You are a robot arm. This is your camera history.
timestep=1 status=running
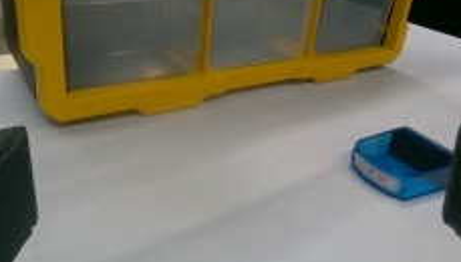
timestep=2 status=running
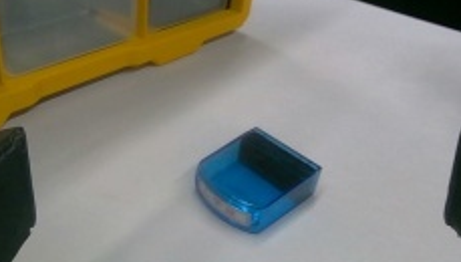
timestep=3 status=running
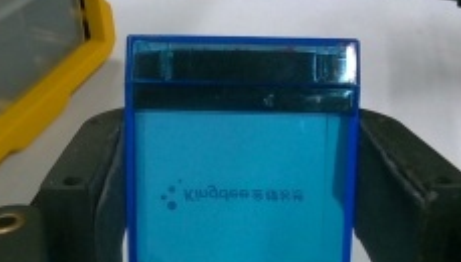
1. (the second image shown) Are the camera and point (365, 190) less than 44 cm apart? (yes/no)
yes
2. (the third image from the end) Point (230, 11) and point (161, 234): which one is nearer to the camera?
point (161, 234)
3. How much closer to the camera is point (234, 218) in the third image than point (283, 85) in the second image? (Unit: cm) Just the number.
28.6
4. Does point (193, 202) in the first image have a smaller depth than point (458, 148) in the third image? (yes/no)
yes
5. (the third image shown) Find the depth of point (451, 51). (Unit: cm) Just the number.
40.7
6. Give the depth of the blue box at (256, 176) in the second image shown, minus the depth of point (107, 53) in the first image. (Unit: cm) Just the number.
-5.9
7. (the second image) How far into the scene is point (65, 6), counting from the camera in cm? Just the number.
28.4
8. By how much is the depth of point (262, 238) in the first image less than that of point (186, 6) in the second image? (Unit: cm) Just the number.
13.8
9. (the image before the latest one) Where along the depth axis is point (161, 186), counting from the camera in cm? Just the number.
25.4
